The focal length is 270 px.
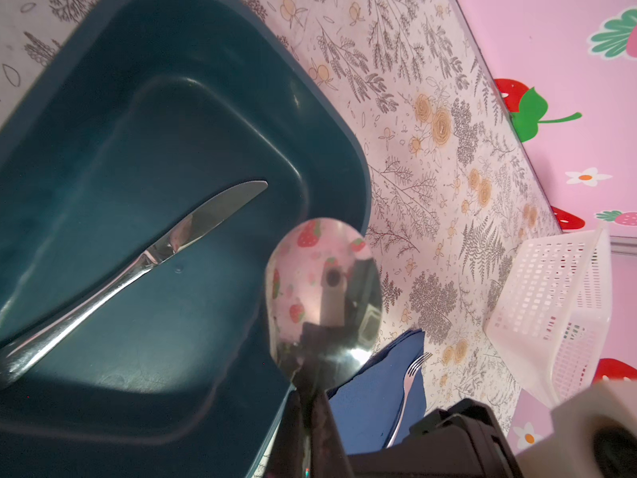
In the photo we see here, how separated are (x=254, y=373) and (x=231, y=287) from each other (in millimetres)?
61

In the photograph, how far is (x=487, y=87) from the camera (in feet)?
1.277

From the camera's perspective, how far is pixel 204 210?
183 mm

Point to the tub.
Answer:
(184, 124)

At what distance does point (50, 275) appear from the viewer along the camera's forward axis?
139mm

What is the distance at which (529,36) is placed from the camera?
362 millimetres

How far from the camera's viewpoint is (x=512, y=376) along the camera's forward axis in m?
0.587

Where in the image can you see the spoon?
(323, 290)

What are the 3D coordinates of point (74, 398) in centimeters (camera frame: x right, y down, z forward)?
(-14.7, 8.9, 15.0)

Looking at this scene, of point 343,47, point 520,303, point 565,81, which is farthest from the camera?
point 520,303

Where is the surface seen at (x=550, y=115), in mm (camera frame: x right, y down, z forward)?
(369, -182, 449)

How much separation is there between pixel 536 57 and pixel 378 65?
0.886 ft

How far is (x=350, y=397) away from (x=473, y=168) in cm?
33.3

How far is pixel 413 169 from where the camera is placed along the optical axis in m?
0.316

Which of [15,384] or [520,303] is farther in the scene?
[520,303]

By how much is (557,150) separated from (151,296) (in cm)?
66.1

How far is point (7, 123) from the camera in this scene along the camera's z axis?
0.086 meters

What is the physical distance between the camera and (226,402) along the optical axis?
0.621 ft
